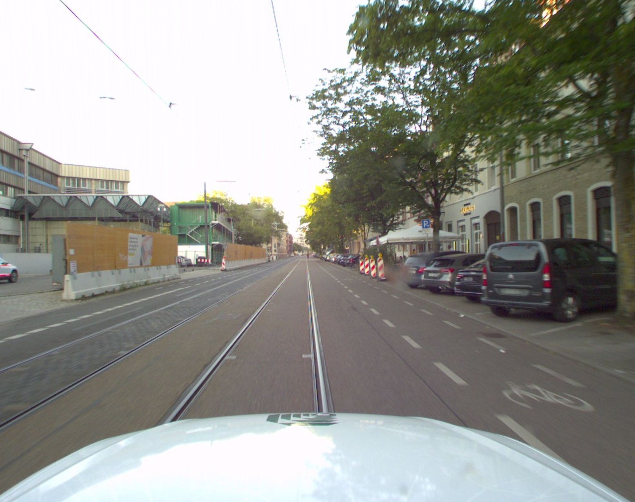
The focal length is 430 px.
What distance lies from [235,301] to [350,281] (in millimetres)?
10502

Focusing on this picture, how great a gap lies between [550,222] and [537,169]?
119 inches

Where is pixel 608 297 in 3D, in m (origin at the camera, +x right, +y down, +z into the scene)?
(6.32, 1.02, 9.63)

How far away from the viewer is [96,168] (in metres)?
65.9

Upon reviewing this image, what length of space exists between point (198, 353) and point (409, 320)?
521cm

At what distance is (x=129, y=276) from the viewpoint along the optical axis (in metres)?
21.3

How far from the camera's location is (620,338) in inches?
297

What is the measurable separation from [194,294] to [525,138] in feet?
42.7

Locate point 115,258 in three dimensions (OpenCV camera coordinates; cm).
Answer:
(-974, 37, 1988)

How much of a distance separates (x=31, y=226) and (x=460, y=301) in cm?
5543

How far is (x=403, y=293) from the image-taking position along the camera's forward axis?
55.4 ft

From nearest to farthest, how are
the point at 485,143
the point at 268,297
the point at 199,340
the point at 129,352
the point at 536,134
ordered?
1. the point at 129,352
2. the point at 199,340
3. the point at 536,134
4. the point at 485,143
5. the point at 268,297

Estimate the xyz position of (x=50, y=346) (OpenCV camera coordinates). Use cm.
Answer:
(-483, 170, 741)

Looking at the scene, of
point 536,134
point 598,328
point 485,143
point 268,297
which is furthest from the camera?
point 268,297

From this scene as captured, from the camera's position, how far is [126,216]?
56.7m

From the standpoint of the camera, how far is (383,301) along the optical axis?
45.4 feet

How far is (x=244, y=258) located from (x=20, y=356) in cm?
5255

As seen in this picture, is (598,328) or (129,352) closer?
(129,352)

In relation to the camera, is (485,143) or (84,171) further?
(84,171)

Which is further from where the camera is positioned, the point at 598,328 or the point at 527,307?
the point at 527,307

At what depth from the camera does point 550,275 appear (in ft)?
29.3

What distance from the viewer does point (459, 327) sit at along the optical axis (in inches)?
362

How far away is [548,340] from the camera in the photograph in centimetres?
766
